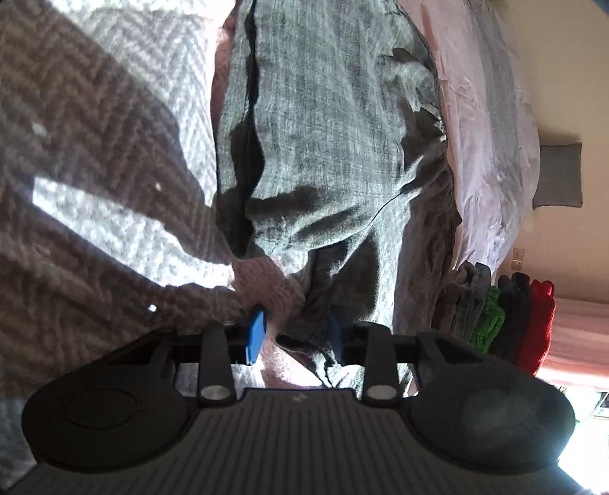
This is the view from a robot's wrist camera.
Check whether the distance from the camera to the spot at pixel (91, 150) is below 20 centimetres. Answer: yes
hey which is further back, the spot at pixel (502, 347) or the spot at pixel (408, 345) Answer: the spot at pixel (502, 347)
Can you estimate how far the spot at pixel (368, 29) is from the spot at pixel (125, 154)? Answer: 22.8 centimetres
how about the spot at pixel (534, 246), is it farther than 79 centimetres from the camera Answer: yes
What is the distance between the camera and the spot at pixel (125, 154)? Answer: 7.8 centimetres
